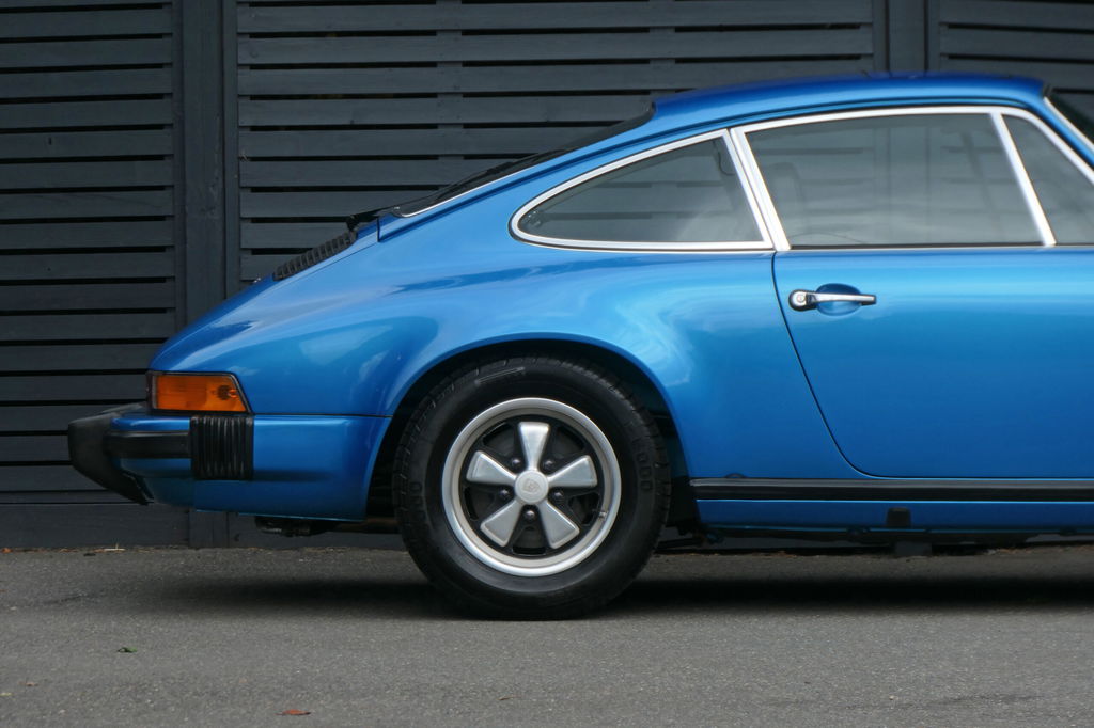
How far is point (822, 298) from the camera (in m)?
12.06
